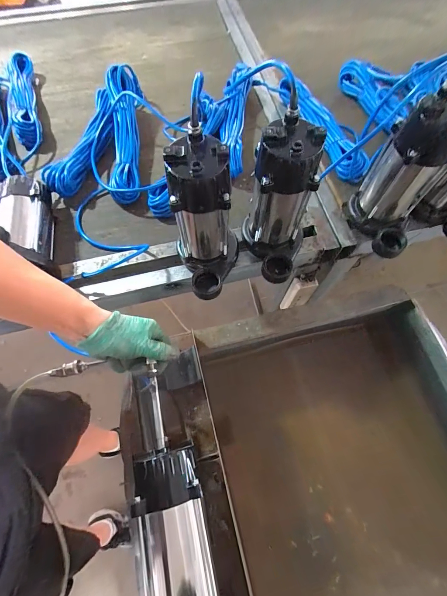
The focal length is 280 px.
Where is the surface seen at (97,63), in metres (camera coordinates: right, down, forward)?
(-0.382, -0.713, 0.866)

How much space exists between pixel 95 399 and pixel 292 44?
1.571 m

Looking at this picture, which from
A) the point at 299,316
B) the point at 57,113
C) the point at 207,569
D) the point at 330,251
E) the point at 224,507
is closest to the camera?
the point at 207,569

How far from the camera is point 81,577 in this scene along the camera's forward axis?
982mm

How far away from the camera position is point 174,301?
1317 millimetres

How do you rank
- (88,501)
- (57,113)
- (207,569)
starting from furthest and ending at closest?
(88,501) > (57,113) > (207,569)

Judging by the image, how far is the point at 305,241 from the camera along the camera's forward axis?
1.973ft

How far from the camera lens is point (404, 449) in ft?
2.069

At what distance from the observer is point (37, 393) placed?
2.013ft

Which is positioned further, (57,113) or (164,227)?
(57,113)

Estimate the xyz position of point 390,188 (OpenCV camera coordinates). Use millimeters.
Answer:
(295, -193, 503)

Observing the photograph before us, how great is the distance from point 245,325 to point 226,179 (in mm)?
265

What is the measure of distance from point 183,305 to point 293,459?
32.11 inches

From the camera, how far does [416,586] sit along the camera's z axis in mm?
531

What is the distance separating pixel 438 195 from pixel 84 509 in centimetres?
150.3

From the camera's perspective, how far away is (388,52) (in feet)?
3.119

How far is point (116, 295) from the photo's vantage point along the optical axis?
55.5 centimetres

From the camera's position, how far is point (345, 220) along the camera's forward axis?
1.999 ft

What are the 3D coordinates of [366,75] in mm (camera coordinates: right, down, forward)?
(386, -604, 770)

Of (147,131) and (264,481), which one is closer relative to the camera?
(264,481)

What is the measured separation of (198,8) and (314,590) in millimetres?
1736

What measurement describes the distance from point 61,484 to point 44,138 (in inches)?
48.91
